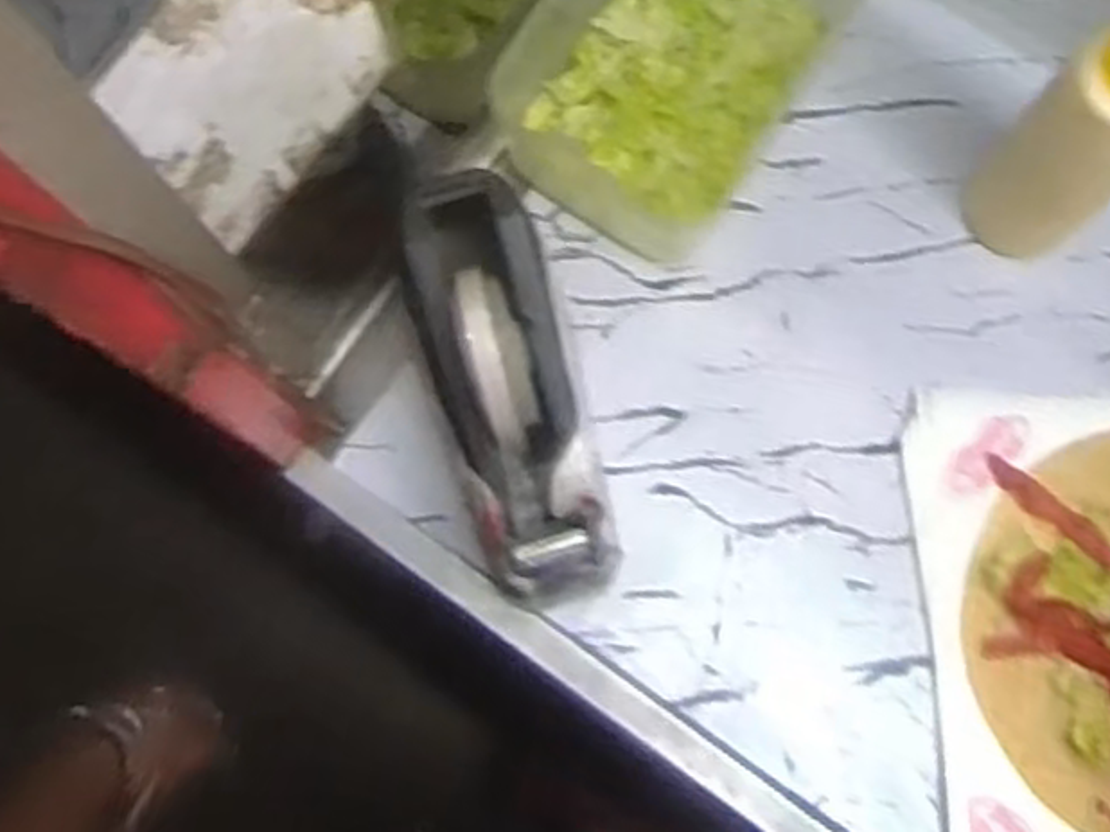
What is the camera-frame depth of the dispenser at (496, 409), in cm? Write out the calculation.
Edges: (446, 173), (573, 587)
Physical size parallel to the image plane ≈ 21.4 cm
Size in the image = √((573 - 446)² + (587 - 173)²) = 433 px
Focal length ≈ 1230 px
Depth = focal length × physical size / size in the image = 1230 × 21.4 / 433 = 60.8 cm
